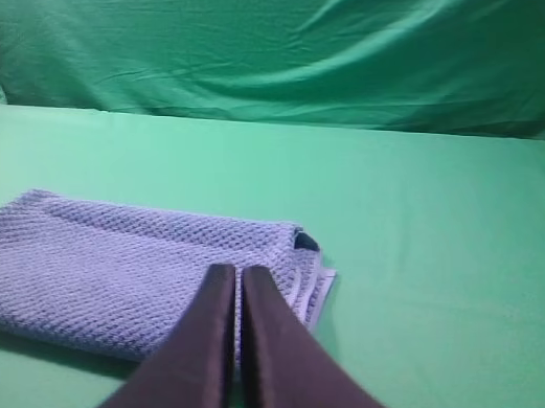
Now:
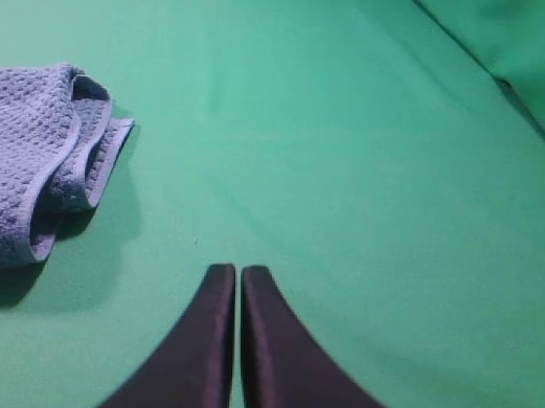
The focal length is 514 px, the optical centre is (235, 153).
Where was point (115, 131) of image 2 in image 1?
[323, 280]
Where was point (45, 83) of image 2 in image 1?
[277, 237]
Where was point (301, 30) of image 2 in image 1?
[484, 194]
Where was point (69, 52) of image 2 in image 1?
[288, 199]
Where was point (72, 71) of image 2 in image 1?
[296, 229]
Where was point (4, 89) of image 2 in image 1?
[250, 238]
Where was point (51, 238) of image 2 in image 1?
hidden
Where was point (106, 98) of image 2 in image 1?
[317, 250]
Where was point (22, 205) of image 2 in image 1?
hidden
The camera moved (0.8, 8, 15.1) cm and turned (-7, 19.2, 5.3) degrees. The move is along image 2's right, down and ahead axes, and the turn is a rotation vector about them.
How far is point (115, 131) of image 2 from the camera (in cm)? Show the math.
Same point in image 1: (323, 280)
Lens distortion: small
Corrected for the turn = (323, 280) rotated by (7, -19.2, -5.3) degrees = (157, 214)
Shift in y = 214 - 131 = 83 px
Pixels from centre = 214 - 153 = 61 px
Depth = (focal length * move down - pixels from centre * move ahead) / shift = (514 * 8 - 61 * 15.1) / 83 = (4112 - 921.1) / 83 = 3190.9 / 83 = 38.4 cm
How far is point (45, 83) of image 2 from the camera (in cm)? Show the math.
Same point in image 1: (277, 237)
Lens distortion: small
Corrected for the turn = (277, 237) rotated by (7, -19.2, -5.3) degrees = (107, 178)
Shift in y = 178 - 83 = 95 px
Pixels from centre = 178 - 153 = 25 px
Depth = (focal length * move down - pixels from centre * move ahead) / shift = (514 * 8 - 25 * 15.1) / 95 = (4112 - 377.5) / 95 = 3734.5 / 95 = 39.3 cm
